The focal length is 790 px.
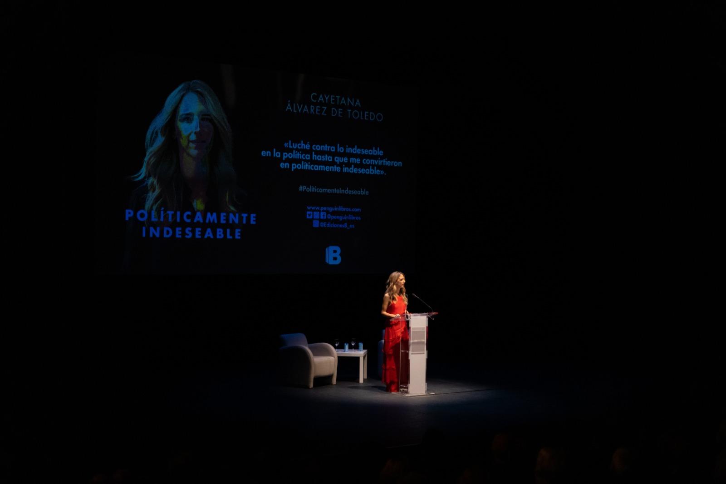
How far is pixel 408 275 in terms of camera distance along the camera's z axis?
31.3 ft

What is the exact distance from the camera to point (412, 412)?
6414 millimetres

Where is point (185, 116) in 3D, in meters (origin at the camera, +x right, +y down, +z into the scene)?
(-1.84, -1.30, 8.21)

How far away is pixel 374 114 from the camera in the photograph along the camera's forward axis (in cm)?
916

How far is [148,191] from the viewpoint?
8.01 meters

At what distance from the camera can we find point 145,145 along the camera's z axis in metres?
8.00

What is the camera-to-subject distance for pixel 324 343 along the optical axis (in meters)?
8.03

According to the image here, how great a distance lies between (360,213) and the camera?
9.09 m

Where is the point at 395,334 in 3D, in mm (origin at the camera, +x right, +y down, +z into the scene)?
(304, 866, 7449)

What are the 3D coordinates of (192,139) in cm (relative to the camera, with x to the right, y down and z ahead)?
(-178, -107, 825)

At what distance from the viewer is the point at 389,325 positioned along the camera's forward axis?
7500mm

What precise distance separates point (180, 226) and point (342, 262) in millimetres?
1877

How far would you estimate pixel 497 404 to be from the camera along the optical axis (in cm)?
683

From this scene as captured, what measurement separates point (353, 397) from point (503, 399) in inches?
52.9

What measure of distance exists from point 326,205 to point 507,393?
291 cm
